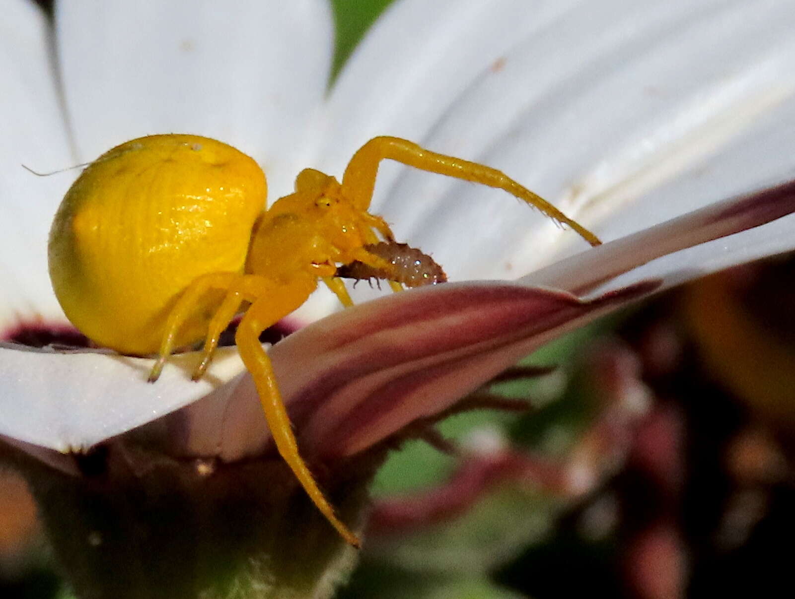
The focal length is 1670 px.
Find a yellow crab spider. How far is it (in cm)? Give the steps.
Location: (224, 253)
Edges: (49, 269), (586, 230)
Apparent span = √((586 − 49)² + (269 − 230)²) = 538 px
Real span ≈ 1.4 cm
Distance = focal length × real span ÷ apparent span = 1670 × 1.4 ÷ 538 = 4.3 cm
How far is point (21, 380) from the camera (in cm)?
3.8
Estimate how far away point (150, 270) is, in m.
0.044
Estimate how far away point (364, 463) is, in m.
0.046
